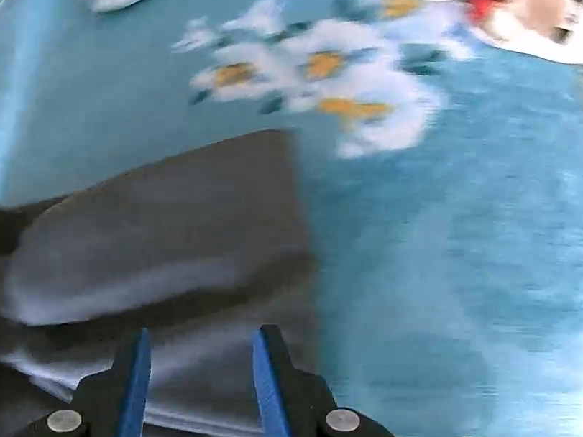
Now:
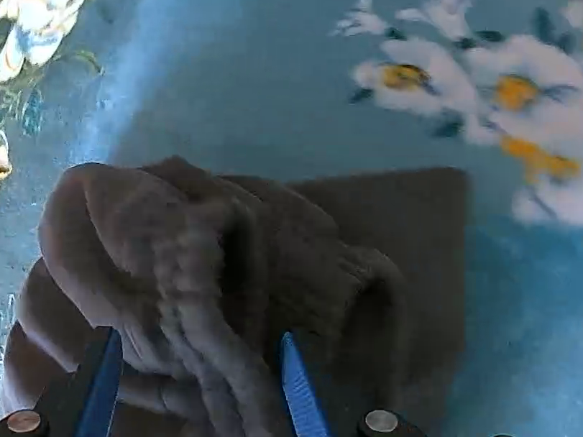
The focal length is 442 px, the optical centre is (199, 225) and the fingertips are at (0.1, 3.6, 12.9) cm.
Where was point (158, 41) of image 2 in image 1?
[34, 86]
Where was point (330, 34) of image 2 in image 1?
[171, 54]
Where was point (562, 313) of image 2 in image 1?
[402, 219]
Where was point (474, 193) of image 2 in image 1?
[299, 146]
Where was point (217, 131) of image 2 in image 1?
[91, 150]
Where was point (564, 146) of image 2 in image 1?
[372, 95]
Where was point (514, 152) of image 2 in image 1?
[330, 109]
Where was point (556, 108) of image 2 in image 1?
[360, 68]
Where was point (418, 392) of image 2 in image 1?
[290, 310]
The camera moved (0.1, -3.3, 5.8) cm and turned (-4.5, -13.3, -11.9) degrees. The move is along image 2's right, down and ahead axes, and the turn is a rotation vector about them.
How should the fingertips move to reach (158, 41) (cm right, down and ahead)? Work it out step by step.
Match in image 1: (34, 86)
Lens distortion: too large to triangulate
Estimated depth ≈ 32.3 cm
Right of the camera ≈ -3.2 cm
Down from the camera ≈ -14.3 cm
From the fingertips = (right, down, depth) - fingertips = (-3.2, -14.3, 32.3) - (0.1, 3.6, 12.9) = (-3.3, -17.9, 19.4) cm
Would the fingertips close on that exact spot? no
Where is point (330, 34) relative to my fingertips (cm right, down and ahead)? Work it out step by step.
Match in image 1: (171, 54)
Lens distortion: too large to triangulate
Estimated depth ≈ 24.6 cm
Right of the camera ≈ 8.1 cm
Down from the camera ≈ -11.7 cm
From the fingertips = (right, down, depth) - fingertips = (8.1, -11.7, 24.6) - (0.1, 3.6, 12.9) = (8.0, -15.3, 11.7) cm
Would the fingertips close on that exact spot? no
